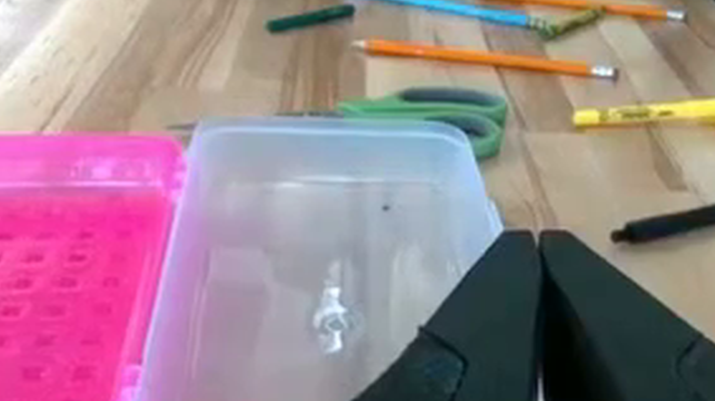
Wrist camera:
(1) Find out if point (150, 41) is farther than 38 inches from the camera
Answer in JSON.
Solution: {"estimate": false}
(2) which is deeper point (120, 240) or point (648, 6)
Answer in JSON.
Solution: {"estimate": "point (648, 6)"}
(3) What's the distance from my viewpoint to point (617, 313)? (Unit: inches) Answer in JSON.
Solution: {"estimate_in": 3.1}
(4) Distance from camera to point (223, 109): does it exceed 8 inches? Answer in JSON.
Solution: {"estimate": true}
(5) Is point (203, 286) nearer to the point the photo was taken from than point (180, 99)? Answer in JSON.
Solution: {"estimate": true}
(6) What's the as-the-crow-flies distance from point (223, 109) to point (203, 286)? (Unit: inches) Answer in JSON.
Solution: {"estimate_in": 6.6}
